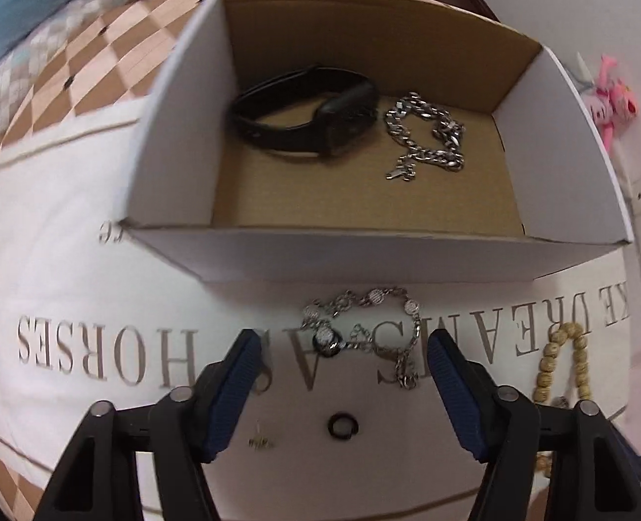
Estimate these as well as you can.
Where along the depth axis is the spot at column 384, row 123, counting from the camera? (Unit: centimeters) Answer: roughly 15.7 centimeters
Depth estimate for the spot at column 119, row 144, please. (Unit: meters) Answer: roughly 0.150 meters
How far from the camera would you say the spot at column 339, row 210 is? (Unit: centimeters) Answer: roughly 14.4 centimeters
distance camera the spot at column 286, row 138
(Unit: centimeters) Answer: roughly 13.4 centimeters
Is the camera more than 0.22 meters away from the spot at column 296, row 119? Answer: no
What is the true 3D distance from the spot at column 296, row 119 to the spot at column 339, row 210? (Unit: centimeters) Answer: roughly 5.9 centimeters
